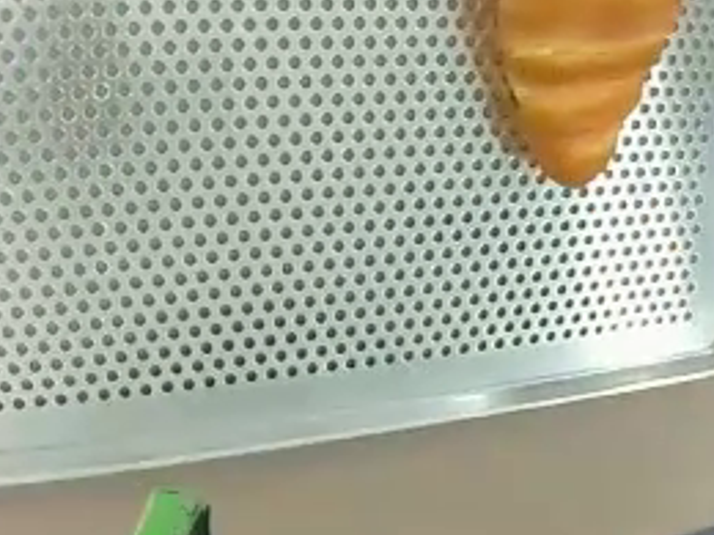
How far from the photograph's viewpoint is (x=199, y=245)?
364mm

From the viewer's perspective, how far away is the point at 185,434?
0.38 metres

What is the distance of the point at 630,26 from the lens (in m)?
0.33

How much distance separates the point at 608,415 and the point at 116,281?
0.747ft

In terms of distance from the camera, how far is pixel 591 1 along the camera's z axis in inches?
12.91

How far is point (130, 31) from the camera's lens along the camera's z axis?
0.33m

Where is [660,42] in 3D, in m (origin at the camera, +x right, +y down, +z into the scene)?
(0.110, -0.083, 0.346)

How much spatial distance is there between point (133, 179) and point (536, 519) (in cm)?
24.2

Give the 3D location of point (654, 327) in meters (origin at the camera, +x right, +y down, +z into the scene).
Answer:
(0.134, 0.028, 0.434)

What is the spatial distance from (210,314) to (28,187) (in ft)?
0.27

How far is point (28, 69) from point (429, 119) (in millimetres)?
150

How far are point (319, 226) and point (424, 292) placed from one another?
52mm

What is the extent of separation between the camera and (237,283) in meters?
0.37

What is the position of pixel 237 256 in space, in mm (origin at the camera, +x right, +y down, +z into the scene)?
(-45, -4, 368)

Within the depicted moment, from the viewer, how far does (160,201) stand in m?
0.35

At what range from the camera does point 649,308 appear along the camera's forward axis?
430 mm

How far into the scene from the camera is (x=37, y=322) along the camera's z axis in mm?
353
